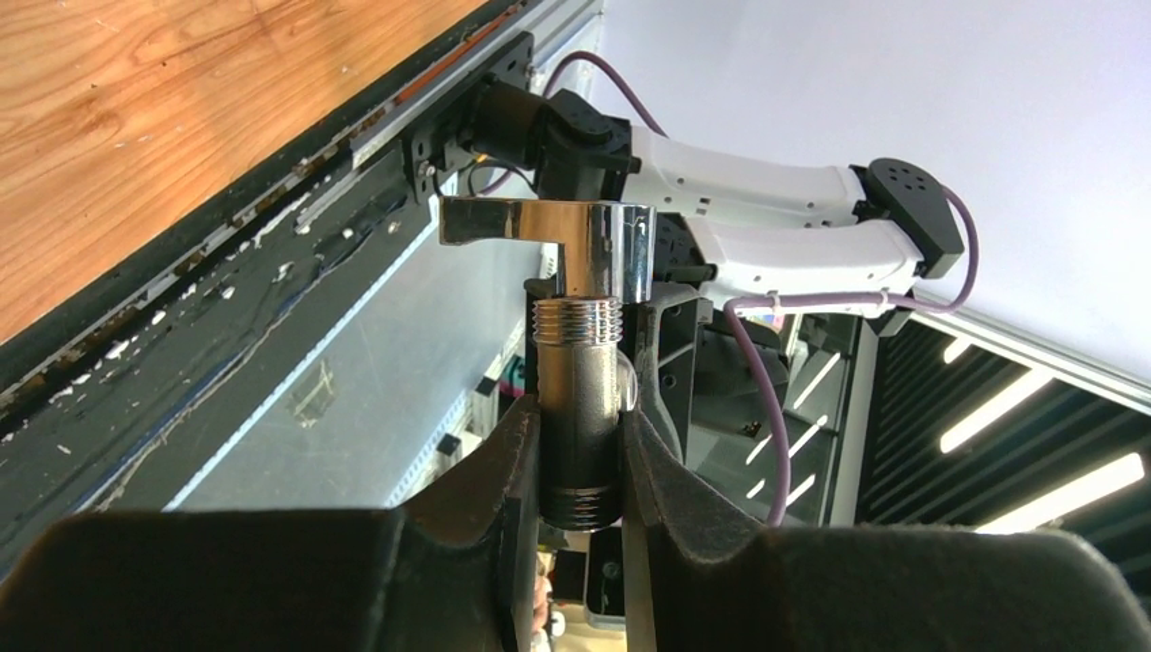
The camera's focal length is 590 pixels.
**Question:** Tell me the actual length of the threaded silver stem.
**Answer:** It's about 1.9 centimeters long.

**Question:** Can you tell how far the threaded silver stem is from the camera?
**Answer:** Maybe 12.2 centimeters.

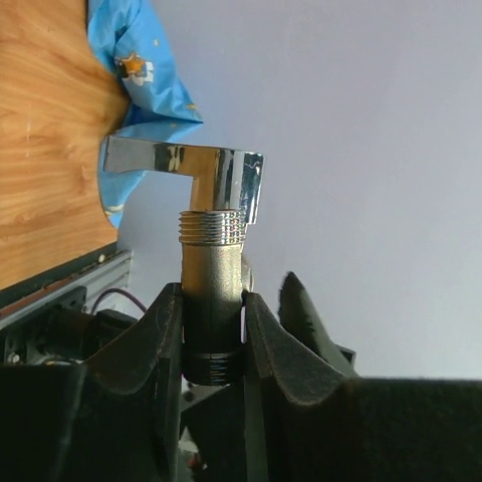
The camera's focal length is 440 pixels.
**Question:** Can you tell how far the faucet is from the camera?
**Answer:** Maybe 12.8 centimeters.

